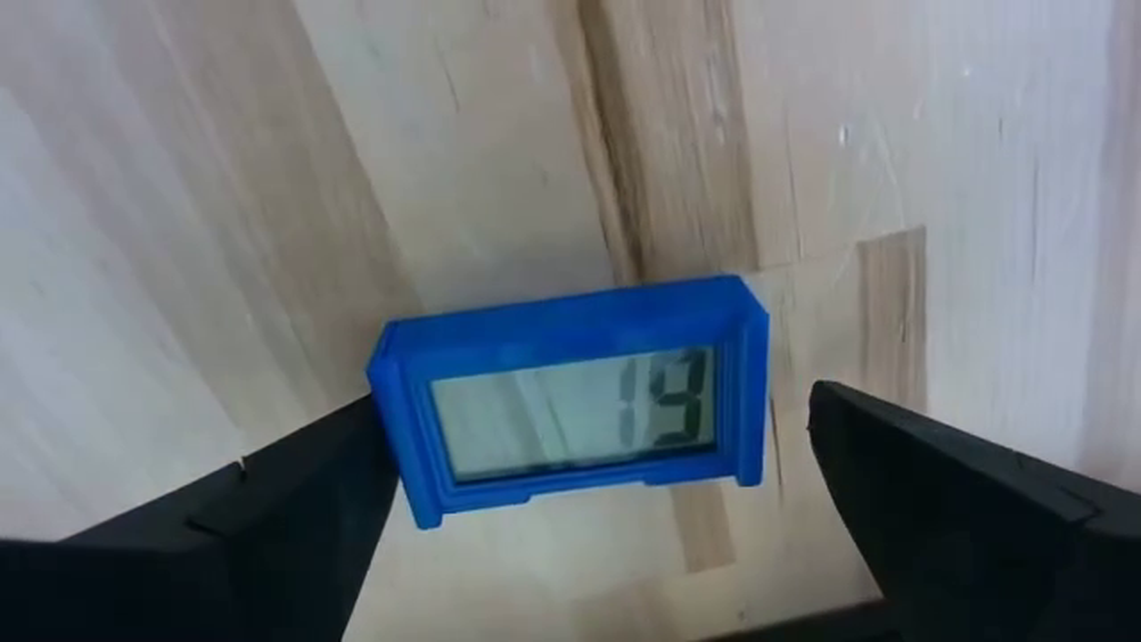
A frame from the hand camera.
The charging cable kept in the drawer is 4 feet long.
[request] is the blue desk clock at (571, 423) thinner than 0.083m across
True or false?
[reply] true
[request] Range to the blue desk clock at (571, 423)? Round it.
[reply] 0.10m
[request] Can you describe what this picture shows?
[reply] A small blue device with a digital display sits on a light wooden surface between two black gripper fingers.
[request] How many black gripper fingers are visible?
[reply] Two
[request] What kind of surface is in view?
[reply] A light wooden surface
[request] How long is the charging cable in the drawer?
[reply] The charging cable is 4 feet long.
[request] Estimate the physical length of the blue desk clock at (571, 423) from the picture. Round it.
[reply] 0.06m
